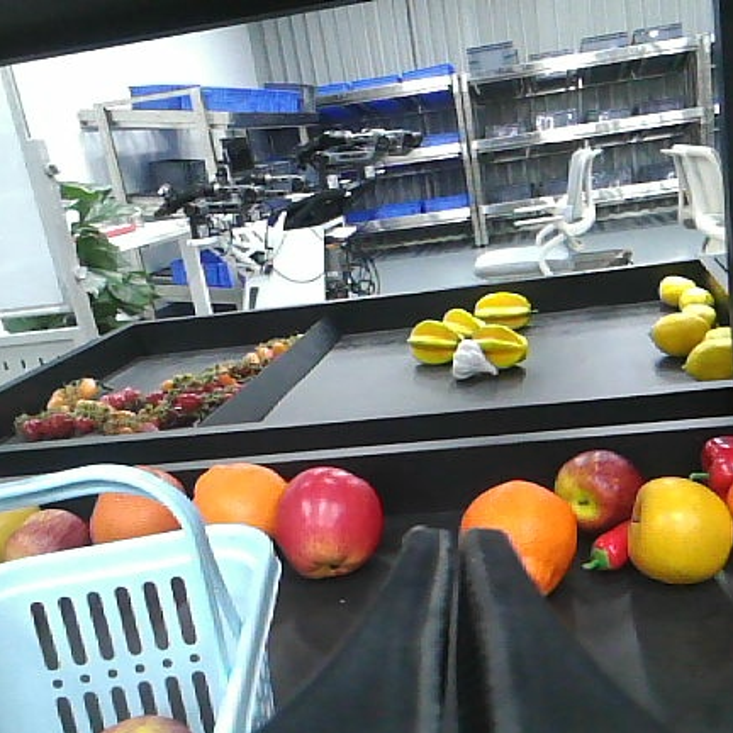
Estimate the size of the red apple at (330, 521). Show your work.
Actual size ≈ 9.5 cm
Edges: (330, 467), (330, 576)
Apparent size = 576 − 467 = 109 px
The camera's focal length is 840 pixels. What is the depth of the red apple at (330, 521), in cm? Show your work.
Depth = focal length × actual size / apparent size = 840 × 9.5 / 109 = 73.2 cm
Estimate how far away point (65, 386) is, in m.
1.45
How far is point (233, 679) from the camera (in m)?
0.36
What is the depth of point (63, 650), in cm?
50.2
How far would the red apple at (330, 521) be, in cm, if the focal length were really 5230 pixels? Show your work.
Depth = focal length × actual size / apparent size = 5230 × 9.5 / 109 = 455.8 cm
